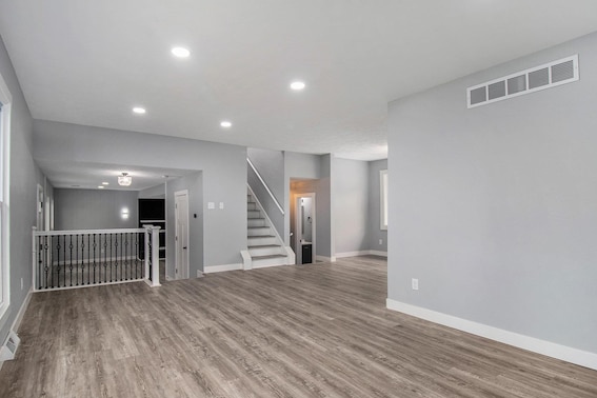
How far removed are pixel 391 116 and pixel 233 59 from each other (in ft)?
7.48

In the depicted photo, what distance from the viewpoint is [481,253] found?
3.43 m

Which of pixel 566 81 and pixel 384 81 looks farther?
pixel 384 81

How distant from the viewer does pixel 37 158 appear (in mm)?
5126

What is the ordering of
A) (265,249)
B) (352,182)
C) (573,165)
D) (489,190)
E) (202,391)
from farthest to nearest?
(352,182) > (265,249) > (489,190) > (573,165) > (202,391)

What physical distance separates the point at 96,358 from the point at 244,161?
512cm

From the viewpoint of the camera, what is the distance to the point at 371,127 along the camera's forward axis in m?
5.85

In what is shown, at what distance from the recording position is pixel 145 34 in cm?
270

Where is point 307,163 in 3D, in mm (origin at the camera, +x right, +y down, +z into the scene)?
(243, -931, 8648)

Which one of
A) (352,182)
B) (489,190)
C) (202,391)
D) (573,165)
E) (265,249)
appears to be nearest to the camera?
(202,391)

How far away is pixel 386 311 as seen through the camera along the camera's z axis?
4234 mm

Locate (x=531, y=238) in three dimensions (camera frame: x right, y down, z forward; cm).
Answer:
(216, 37, 309)

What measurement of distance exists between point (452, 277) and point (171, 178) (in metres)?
7.11

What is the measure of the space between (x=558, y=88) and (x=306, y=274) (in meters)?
4.98

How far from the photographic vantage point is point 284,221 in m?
8.17

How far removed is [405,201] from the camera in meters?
4.22

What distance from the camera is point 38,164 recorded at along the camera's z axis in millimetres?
5652

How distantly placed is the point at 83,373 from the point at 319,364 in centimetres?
194

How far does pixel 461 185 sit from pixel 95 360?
403cm

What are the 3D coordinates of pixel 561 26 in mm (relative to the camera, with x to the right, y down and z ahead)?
(2105, -1376, 2712)

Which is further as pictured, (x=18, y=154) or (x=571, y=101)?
(x=18, y=154)

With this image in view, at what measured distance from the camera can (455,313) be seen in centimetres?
362
